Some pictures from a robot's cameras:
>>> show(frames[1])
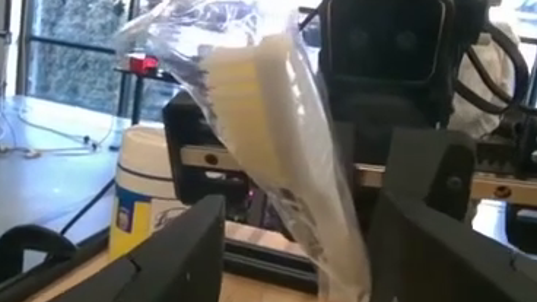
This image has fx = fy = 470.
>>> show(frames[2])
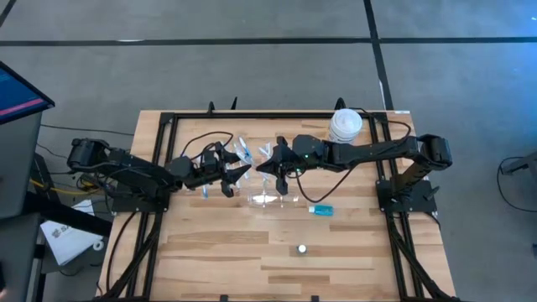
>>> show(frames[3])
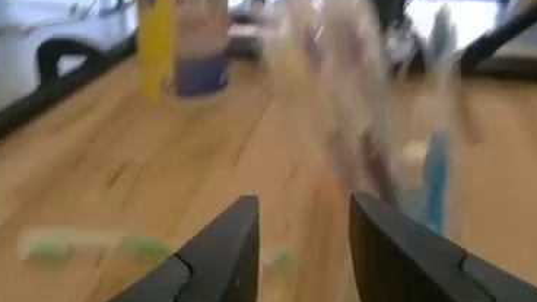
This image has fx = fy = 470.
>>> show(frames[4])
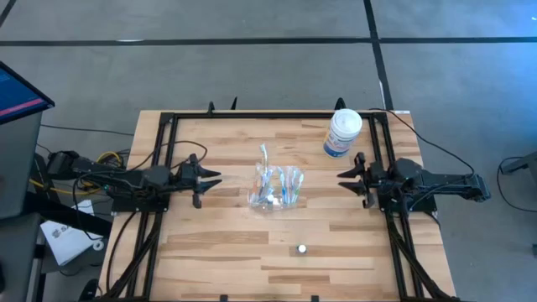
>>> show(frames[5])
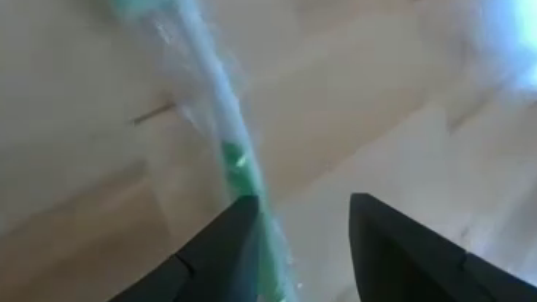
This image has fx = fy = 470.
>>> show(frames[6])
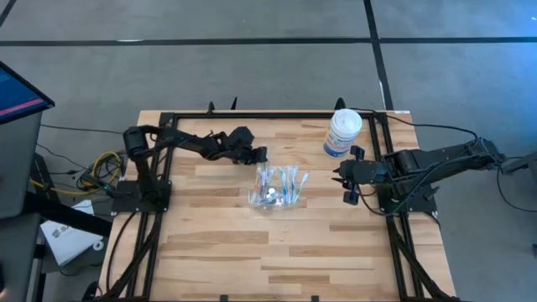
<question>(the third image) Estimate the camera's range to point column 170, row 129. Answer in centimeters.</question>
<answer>51 centimetres</answer>
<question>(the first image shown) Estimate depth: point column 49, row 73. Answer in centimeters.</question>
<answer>508 centimetres</answer>
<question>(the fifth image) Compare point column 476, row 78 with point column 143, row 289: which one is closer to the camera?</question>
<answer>point column 143, row 289</answer>
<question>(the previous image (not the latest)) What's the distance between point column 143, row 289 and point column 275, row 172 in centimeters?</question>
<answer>8 centimetres</answer>
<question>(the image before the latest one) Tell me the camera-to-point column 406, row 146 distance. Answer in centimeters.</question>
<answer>19 centimetres</answer>
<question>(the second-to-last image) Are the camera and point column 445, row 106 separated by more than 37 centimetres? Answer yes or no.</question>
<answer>no</answer>
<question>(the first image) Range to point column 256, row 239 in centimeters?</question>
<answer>78 centimetres</answer>
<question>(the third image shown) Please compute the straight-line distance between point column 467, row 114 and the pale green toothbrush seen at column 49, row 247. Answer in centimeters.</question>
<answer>47 centimetres</answer>
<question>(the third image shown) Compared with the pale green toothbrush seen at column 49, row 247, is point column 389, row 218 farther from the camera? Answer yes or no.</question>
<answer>no</answer>
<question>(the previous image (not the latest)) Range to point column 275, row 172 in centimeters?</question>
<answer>14 centimetres</answer>
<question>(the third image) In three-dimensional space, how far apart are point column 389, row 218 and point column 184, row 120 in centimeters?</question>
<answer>46 centimetres</answer>
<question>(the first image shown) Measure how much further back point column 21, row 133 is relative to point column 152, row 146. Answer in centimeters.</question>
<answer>387 centimetres</answer>
